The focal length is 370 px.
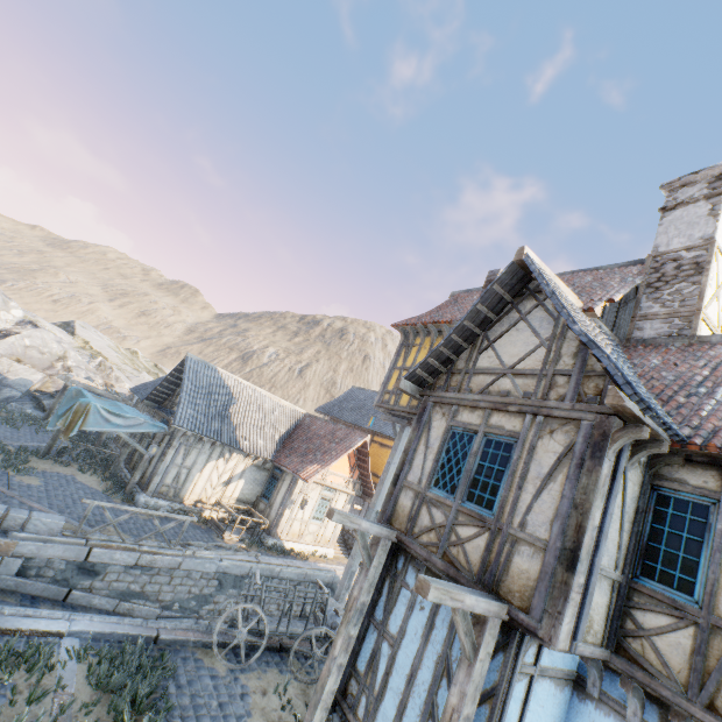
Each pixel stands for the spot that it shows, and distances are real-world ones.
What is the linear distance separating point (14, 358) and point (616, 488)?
30.9 metres

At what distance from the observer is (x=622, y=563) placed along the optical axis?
512 cm

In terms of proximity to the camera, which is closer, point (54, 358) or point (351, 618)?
point (351, 618)

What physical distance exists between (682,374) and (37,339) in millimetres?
32869

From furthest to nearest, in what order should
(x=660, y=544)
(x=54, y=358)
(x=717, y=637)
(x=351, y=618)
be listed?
(x=54, y=358) → (x=351, y=618) → (x=660, y=544) → (x=717, y=637)

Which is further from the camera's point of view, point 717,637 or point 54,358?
point 54,358

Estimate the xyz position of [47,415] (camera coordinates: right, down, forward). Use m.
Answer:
(-17.60, 3.07, 20.91)

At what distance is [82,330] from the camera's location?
117 feet

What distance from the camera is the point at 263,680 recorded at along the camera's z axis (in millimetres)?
8032

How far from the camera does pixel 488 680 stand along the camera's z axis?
499 cm

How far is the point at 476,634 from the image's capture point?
4871mm

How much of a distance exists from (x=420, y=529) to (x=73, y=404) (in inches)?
553

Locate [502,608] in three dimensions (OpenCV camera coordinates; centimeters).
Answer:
(189, 332, 495)

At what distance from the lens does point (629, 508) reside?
5.23m

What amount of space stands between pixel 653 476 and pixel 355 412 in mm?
20444

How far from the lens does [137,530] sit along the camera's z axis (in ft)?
41.6

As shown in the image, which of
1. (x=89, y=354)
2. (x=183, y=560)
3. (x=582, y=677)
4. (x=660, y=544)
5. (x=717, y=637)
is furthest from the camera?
(x=89, y=354)

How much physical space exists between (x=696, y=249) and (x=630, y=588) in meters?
7.71

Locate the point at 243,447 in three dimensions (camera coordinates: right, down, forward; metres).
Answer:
(-5.49, 4.09, 17.42)

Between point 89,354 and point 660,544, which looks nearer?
point 660,544

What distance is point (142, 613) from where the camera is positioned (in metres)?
11.4

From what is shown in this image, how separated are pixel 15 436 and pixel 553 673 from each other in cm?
2170

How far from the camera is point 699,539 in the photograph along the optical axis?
15.5 ft
